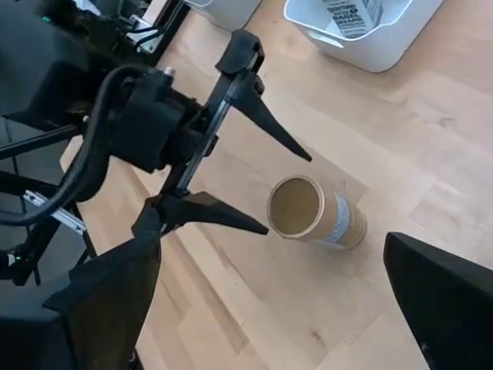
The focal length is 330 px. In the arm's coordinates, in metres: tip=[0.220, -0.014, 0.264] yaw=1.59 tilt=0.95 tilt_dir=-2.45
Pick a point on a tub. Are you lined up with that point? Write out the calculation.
Tub: pixel (306, 210)
Spot straight below the gripper: (444, 281)
Offset right in the picture: about -0.078 m
Offset up in the picture: about 0.059 m
Picture right, in the arm's axes = (cos(yaw), sin(yaw)) = (cos(1.59), sin(1.59)) = (-0.019, 1.000)
Picture up, in the arm's axes = (-sin(yaw), cos(yaw)) = (-1.000, -0.019)
Move = offset right * picture right + offset up * picture up = -0.078 * (-0.019, 1.000) + 0.059 * (-1.000, -0.019) = (-0.058, -0.079) m
Goal = tip + move = (0.220, -0.014) + (-0.058, -0.079) = (0.162, -0.093) m
Distance to move = sqrt((-0.058)^2 + (-0.079)^2) = 0.098 m
Lined up (within 0.02 m)? 0.098 >= 0.02, so no
